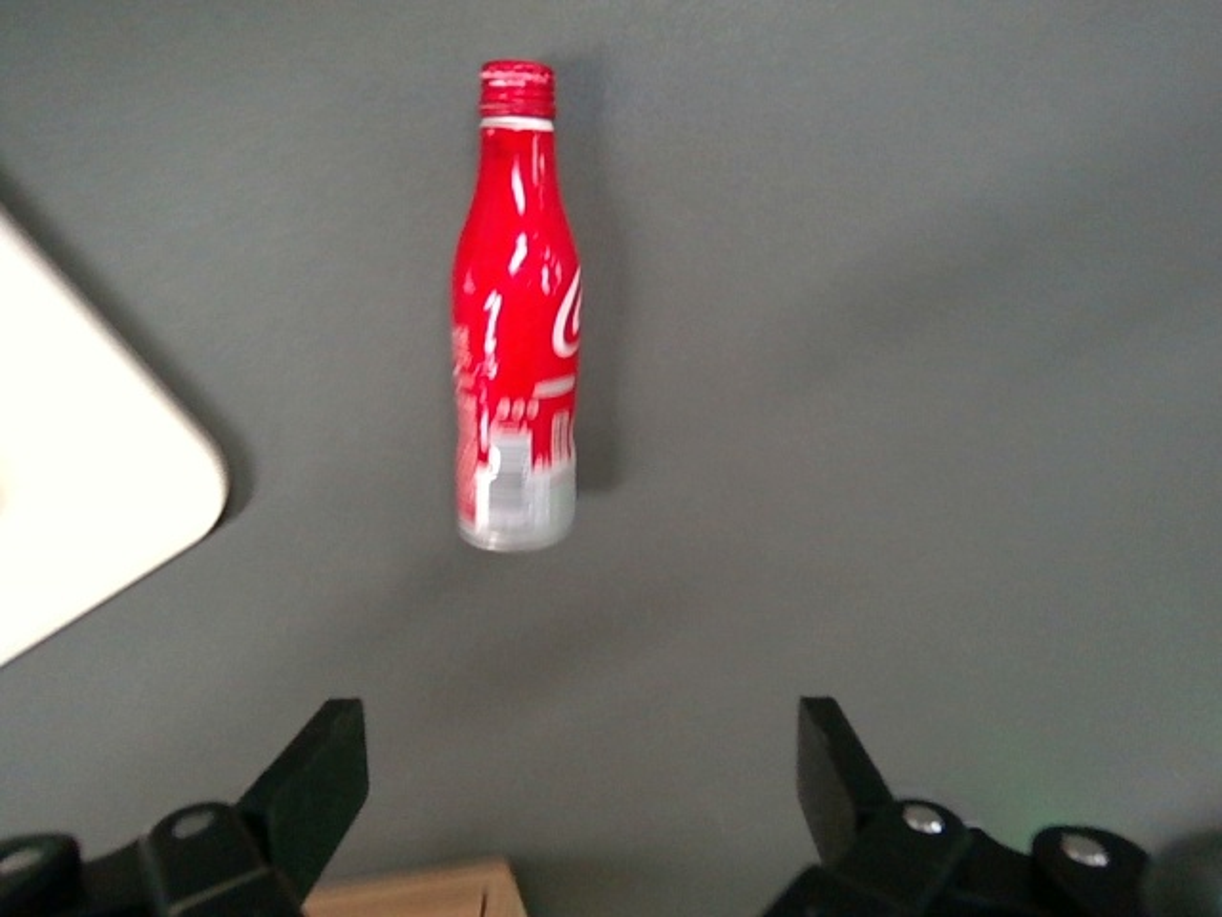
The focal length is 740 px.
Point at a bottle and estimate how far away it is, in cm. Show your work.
Position in the image: (516, 258)
Endpoints: (517, 62), (517, 549)
Apparent span = 549 - 62 = 487 px
Physical span: about 18.5 cm
Depth = focal length * physical span / apparent span = 740 * 18.5 / 487 = 28.1 cm
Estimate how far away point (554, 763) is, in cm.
41.5
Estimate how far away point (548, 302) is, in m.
0.276
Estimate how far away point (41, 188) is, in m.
0.292
